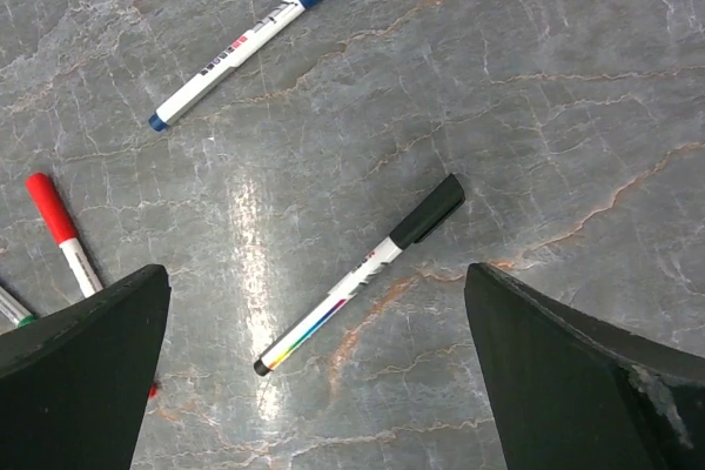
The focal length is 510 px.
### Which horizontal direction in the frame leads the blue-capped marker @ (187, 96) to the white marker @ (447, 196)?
right

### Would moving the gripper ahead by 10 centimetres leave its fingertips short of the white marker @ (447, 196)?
no

